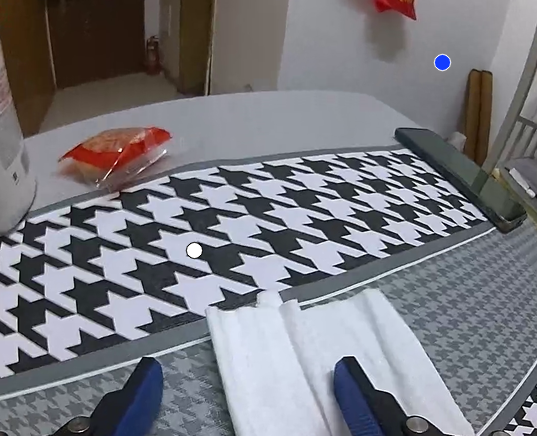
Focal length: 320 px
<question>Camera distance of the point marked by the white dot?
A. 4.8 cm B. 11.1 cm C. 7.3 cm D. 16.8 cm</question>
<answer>D. 16.8 cm</answer>
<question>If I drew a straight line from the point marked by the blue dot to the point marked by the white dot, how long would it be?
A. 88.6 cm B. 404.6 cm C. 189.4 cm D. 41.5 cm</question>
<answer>C. 189.4 cm</answer>
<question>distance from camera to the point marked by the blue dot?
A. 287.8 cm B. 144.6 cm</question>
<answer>B. 144.6 cm</answer>
